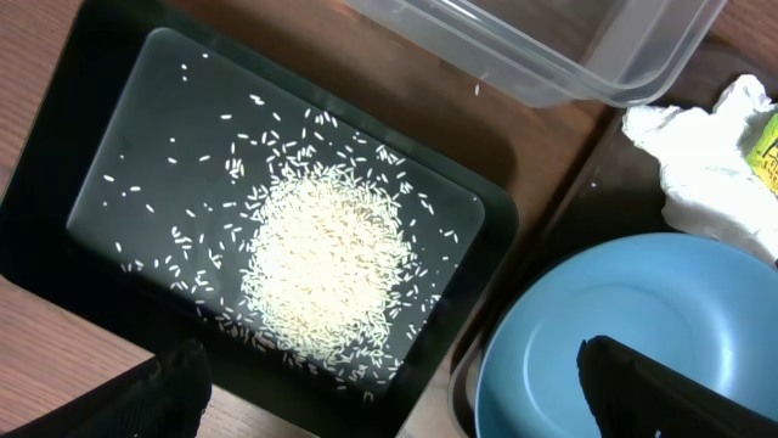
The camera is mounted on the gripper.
sideways offset the blue bowl seen at column 671, row 292 vs gripper
(in cm) Format: JSON Positive means left.
=> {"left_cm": -18.5}
What is the depth gap between the gripper fingertips and the blue bowl seen at column 671, row 292, along the approach direction only? (in cm) Format: JSON
=> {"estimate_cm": 14.0}
